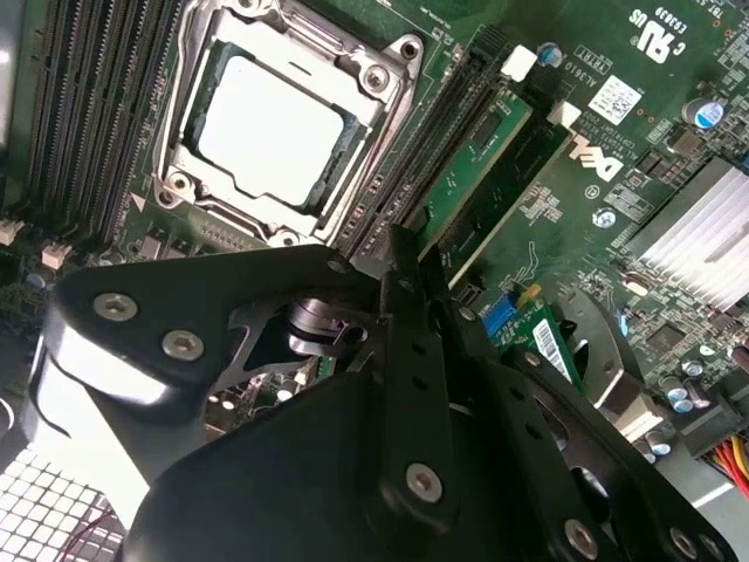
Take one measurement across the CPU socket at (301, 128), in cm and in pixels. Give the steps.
True span: about 7.8 cm
Opposite edges: (171, 92), (385, 152)
Apparent span = sqrt((385 - 171)^2 + (152 - 92)^2) = 222 px
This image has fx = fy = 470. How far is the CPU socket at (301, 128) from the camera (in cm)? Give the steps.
Distance from the camera = focal length * true span / apparent span = 470 * 7.8 / 222 = 16.5 cm
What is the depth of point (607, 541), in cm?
6.8
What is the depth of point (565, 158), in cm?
16.4
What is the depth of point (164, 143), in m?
0.168
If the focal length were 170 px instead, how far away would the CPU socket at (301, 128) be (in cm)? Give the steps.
Distance from the camera = focal length * true span / apparent span = 170 * 7.8 / 222 = 6.0 cm
